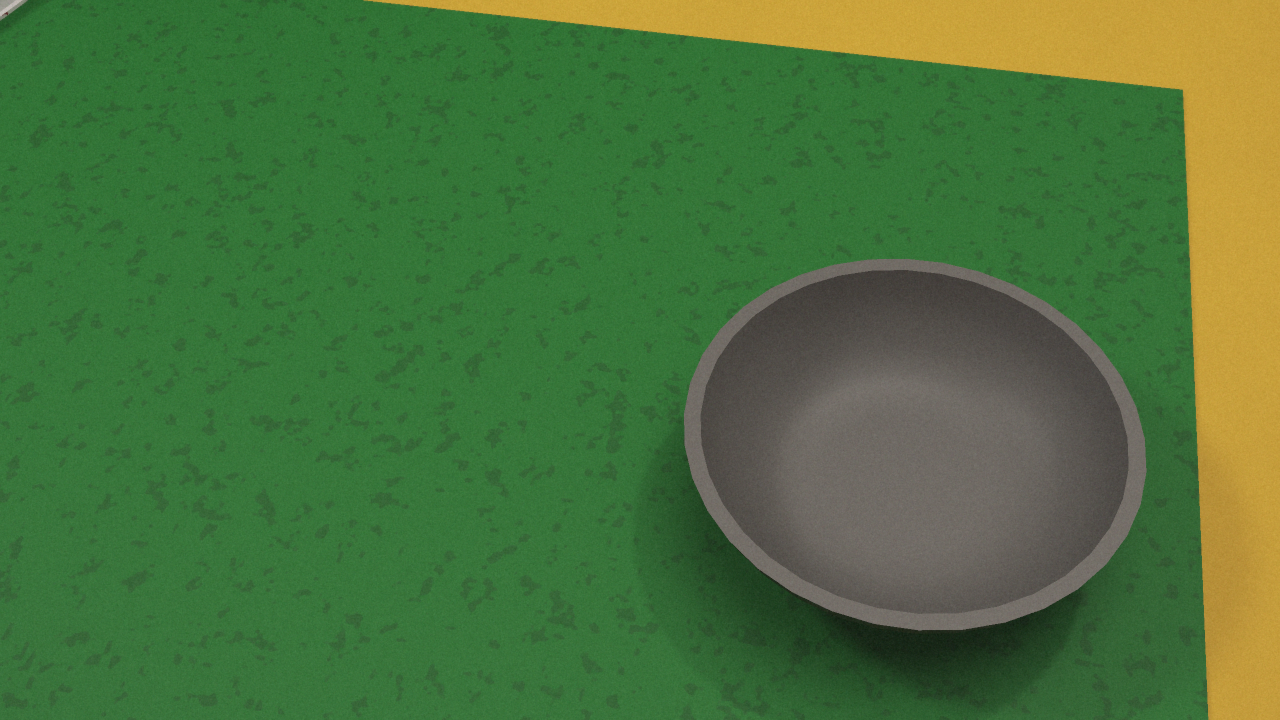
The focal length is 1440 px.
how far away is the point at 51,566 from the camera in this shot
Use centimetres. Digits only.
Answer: 27.1
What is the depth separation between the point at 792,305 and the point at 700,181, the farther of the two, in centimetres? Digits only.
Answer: 5.0
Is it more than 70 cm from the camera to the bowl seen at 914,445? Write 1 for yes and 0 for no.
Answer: 0
